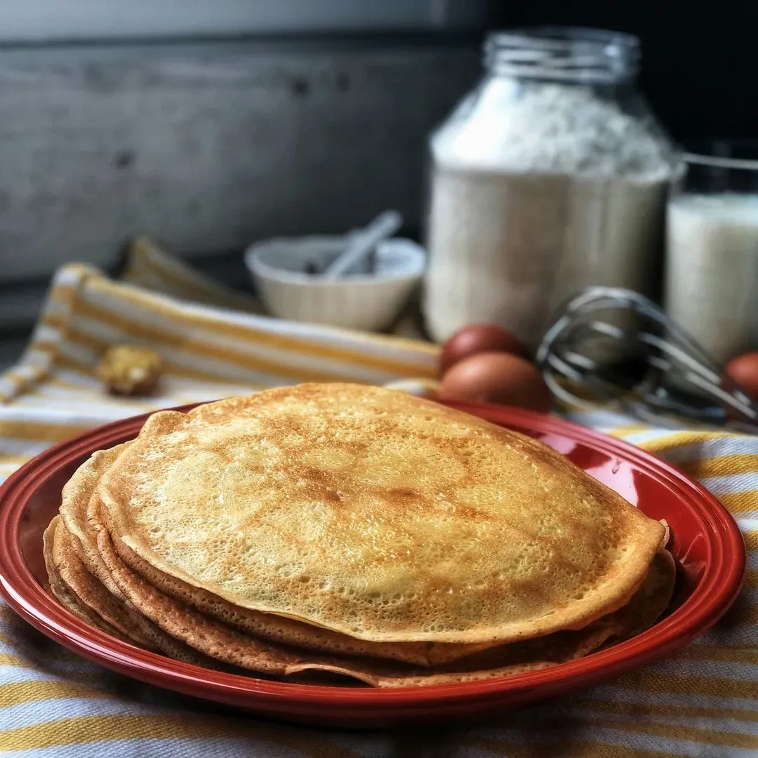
**how far is the glass jar at (543, 182) from the walnut at (130, 370) in real life
Measure in centimeters. Tell me briefly.**
About 25.1 cm.

**What depth would a depth sensor at the camera report for the walnut, in centimeters? Tell me briefly.**
Depth: 86.7 cm.

**How far does the brown egg at (496, 382) lie from the point of view of this shot, in centimeters? Tell me briefly.**
Approximately 81.8 cm.

**Depth to the glass jar at (543, 182), please. Measure in centimeters. Tell me briefly.**
Close to 87.3 cm.

**How far into the scene is the golden brown crepe at (354, 543), counting from the camera, in centimeters? Tell me briefly.**
Depth: 59.5 cm.

**For my depth test, please say which of point (395, 568) and the white ceramic bowl is the farther object. Tell me briefly.**
Farther: the white ceramic bowl

**What depth would a depth sensor at the camera report for point (302, 341), in centimeters? Tell me briefly.**
It's 90.1 cm away.

**Judging from the image, how far is the golden brown crepe at (354, 543) from the white ceramic bowl at (337, 293), in centimeters? Tell me briefly.**
approx 37.4 cm

